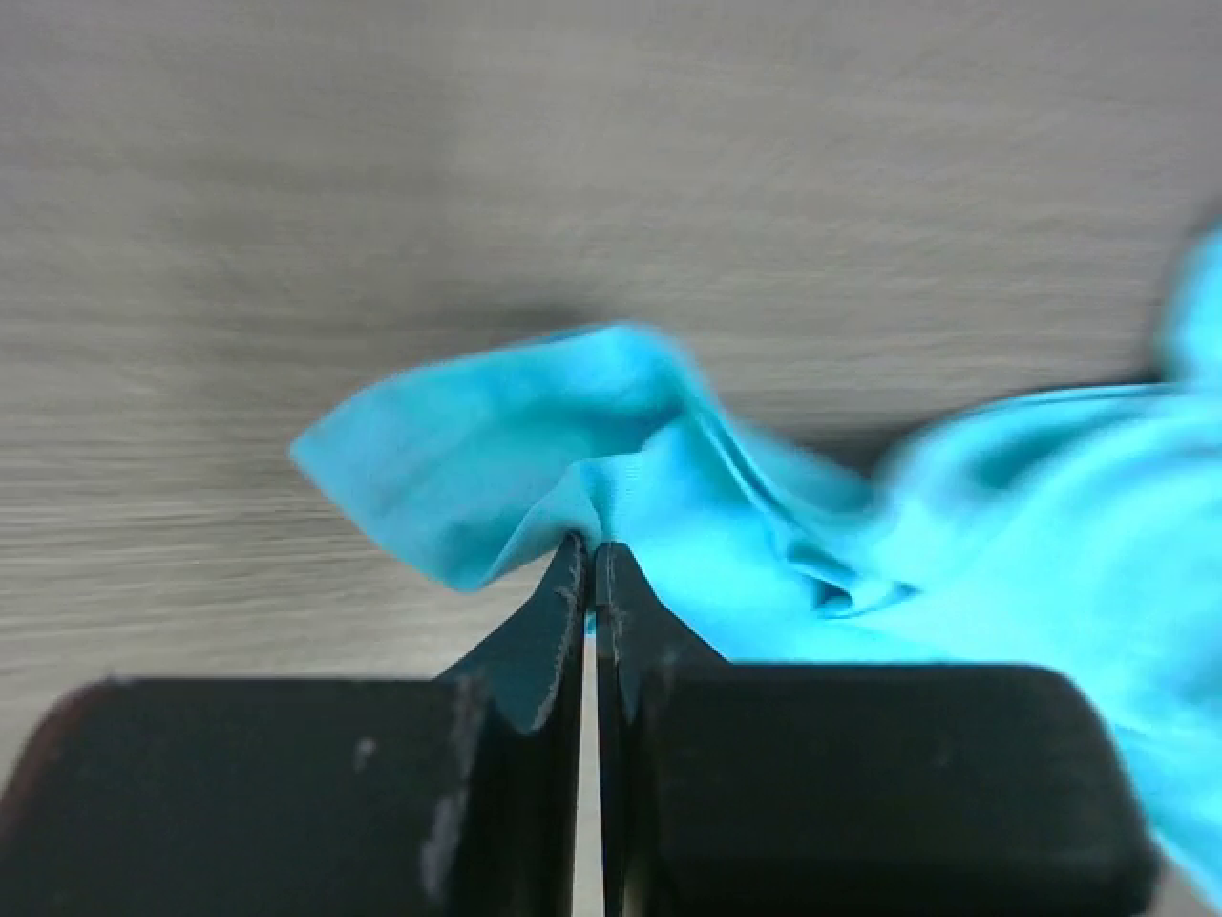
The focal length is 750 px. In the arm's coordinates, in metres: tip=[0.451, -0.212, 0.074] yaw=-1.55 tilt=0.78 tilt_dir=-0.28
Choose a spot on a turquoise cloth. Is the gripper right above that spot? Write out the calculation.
Turquoise cloth: pixel (1041, 530)
Going straight down, the gripper lands at: (567, 527)
Error right in the picture ≈ 0.159 m
Error up in the picture ≈ -0.015 m
Picture right, in the arm's axes = (cos(yaw), sin(yaw)) = (cos(-1.55), sin(-1.55)) = (0.021, -1.000)
Picture up, in the arm's axes = (-sin(yaw), cos(yaw)) = (1.000, 0.021)
Move = error right × picture right + error up × picture up = 0.159 × (0.021, -1.000) + (-0.015) × (1.000, 0.021) = (-0.012, -0.159) m
New position = tip + move = (0.451, -0.212) + (-0.012, -0.159) = (0.439, -0.371) m
Distance to move = √((-0.012)² + (-0.159)²) = 0.159 m
Lined up (within 0.02 m)? 0.159 ≥ 0.02, so no
